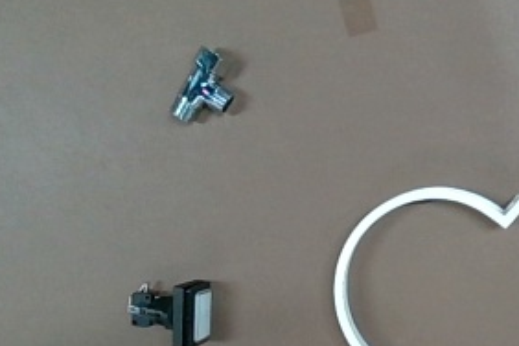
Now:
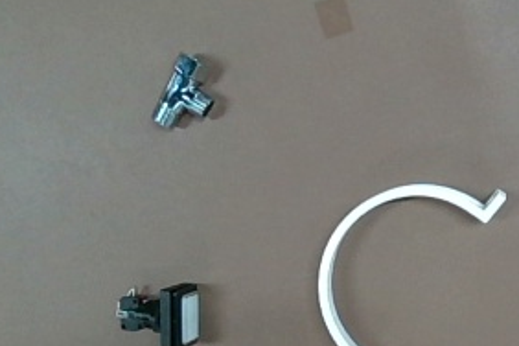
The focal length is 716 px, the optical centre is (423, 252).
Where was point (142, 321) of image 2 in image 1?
[154, 317]
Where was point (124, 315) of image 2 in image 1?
[135, 311]
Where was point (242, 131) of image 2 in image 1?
[261, 128]
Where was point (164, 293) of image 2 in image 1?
[178, 289]
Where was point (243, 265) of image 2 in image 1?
[258, 264]
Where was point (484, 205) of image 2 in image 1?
[505, 210]
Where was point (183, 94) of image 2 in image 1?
[203, 89]
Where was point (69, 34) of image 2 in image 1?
[88, 24]
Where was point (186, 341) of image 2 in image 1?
[198, 339]
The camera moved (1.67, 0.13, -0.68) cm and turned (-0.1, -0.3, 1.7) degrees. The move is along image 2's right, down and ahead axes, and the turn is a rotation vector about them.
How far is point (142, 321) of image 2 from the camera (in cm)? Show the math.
In image 1: (154, 317)
Lens distortion: small
With the camera's turn undone = (154, 317) rotated by (0.1, 0.3, -1.7) degrees = (160, 323)
Disparity in x = 160 − 142 = 18 px
Pixels from centre = 160 − 423 = -263 px
Depth = (focal length × move right − pixels from centre × move ahead) ÷ disparity = (716 × 1.67 − (-263) × (-0.68)) ÷ 18 = (1195.72 − 178.84) ÷ 18 = 1016.88 ÷ 18 = 56.5 cm
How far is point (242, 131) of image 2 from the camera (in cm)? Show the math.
In image 1: (261, 128)
Lens distortion: small
With the camera's turn undone = (261, 128) rotated by (0.1, 0.3, -1.7) degrees = (261, 132)
Disparity in x = 261 − 242 = 19 px
Pixels from centre = 261 − 423 = -162 px
Depth = (focal length × move right − pixels from centre × move ahead) ÷ disparity = (716 × 1.67 − (-162) × (-0.68)) ÷ 19 = (1195.72 − 110.16) ÷ 19 = 1085.56 ÷ 19 = 57.1 cm
